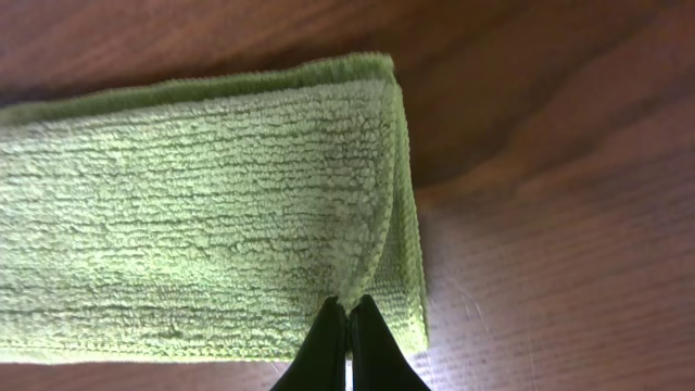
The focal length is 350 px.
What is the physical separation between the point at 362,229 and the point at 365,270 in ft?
0.044

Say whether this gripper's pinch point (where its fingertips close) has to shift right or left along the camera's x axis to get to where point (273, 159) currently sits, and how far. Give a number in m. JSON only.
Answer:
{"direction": "left", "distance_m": 0.024}

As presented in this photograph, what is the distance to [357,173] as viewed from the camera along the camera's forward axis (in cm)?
11.4

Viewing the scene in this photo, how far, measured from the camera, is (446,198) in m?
0.125

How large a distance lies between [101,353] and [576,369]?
18.1cm

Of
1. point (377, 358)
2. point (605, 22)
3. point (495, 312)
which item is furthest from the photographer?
point (495, 312)

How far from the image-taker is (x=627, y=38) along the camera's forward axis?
0.353 ft

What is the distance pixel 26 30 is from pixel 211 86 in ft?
0.297

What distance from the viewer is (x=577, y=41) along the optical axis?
0.110 m

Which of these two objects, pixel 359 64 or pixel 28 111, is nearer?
pixel 359 64

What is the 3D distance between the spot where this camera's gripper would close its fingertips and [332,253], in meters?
0.028

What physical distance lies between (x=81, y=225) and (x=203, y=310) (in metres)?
0.057

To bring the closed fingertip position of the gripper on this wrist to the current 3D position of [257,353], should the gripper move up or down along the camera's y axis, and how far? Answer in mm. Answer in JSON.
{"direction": "down", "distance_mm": 23}

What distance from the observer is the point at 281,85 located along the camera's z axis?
0.397 ft

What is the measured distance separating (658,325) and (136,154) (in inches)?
7.52

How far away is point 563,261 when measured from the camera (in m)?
0.121

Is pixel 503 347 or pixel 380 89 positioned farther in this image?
pixel 503 347

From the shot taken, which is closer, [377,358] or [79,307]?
[377,358]

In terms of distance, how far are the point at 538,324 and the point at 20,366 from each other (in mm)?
241

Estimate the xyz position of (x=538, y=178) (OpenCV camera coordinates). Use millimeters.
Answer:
(66, -5, 119)

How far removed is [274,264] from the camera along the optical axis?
0.122m

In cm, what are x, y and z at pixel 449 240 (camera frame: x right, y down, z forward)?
(3.8, 1.7, 12.7)

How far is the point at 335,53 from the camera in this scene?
0.125 m

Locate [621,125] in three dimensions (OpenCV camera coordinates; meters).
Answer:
(0.089, -0.022, 0.112)

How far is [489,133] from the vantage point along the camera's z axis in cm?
11.9

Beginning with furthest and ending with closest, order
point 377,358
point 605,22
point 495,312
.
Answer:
point 495,312 > point 605,22 > point 377,358

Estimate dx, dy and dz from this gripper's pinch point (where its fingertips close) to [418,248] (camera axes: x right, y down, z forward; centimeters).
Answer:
(2.5, -1.6, 2.5)
